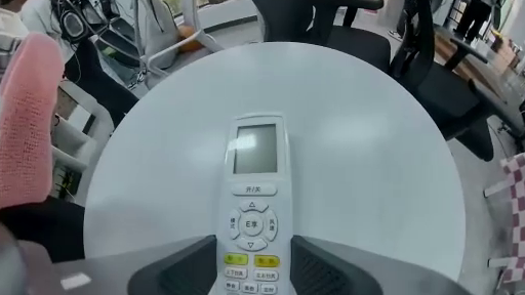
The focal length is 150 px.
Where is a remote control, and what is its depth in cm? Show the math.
Location: (253, 235)
Edges: (219, 215), (292, 216)
Size in the image = √((292 − 219)² + (216 − 215)²) = 73 px
Actual size ≈ 5.2 cm
Distance from the camera = focal length × actual size / size in the image = 150 × 5.2 / 73 = 10.7 cm
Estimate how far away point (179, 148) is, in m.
0.170
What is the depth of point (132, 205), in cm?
15.1
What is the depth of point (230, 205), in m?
0.108
